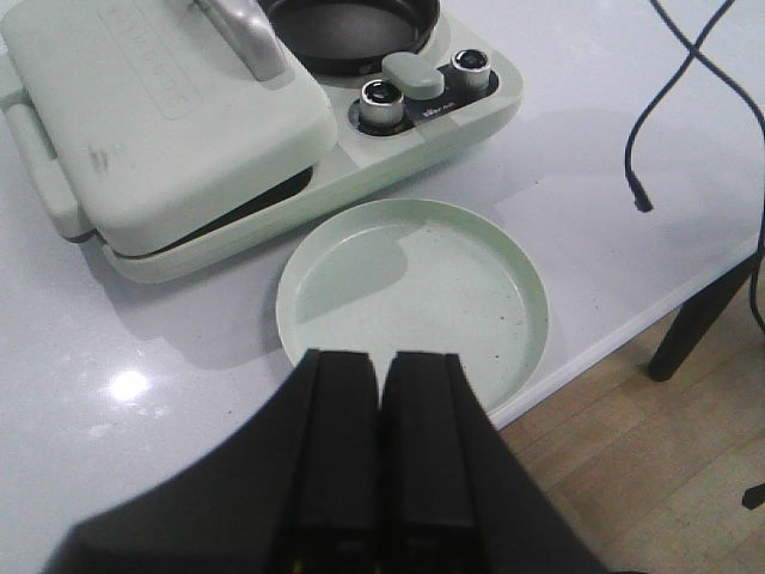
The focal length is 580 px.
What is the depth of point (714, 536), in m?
1.075
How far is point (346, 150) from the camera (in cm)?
42.9
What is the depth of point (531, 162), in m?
0.512
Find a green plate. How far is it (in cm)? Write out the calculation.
Location: (395, 275)
Edge pixels: (288, 263), (547, 326)
Span in pixels = √((547 - 288)² + (326 - 263)²) = 267 px
True span ≈ 18.4 cm
Distance from the camera = focal length × true span / span in pixels = 580 × 18.4 / 267 = 40.0 cm
